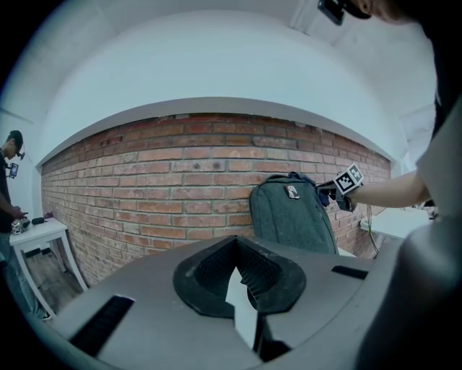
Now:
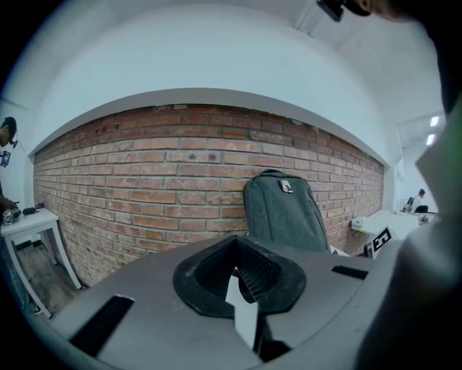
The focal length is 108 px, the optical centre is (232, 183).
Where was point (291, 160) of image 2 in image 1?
[297, 164]
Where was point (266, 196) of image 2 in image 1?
[272, 204]
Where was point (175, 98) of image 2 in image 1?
[177, 109]
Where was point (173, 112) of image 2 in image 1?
[175, 122]
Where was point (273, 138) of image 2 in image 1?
[277, 142]
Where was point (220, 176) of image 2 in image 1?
[225, 184]
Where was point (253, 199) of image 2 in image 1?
[259, 207]
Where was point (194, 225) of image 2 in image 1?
[201, 233]
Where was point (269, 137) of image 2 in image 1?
[273, 142]
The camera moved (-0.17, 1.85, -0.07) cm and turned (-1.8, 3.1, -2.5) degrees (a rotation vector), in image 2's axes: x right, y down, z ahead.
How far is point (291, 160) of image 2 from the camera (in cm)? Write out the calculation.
Match in image 1: (297, 164)
Lens distortion: too large to triangulate
Depth by eye ≈ 50.6 cm
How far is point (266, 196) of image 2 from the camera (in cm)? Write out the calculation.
Match in image 1: (272, 204)
Lens distortion: small
With the camera's turn undone = (272, 204) rotated by (1.8, -3.1, 2.5) degrees = (264, 202)
Disparity in y = 202 - 196 = 6 px, too small to triangulate
Depth by eye ≈ 33.4 cm
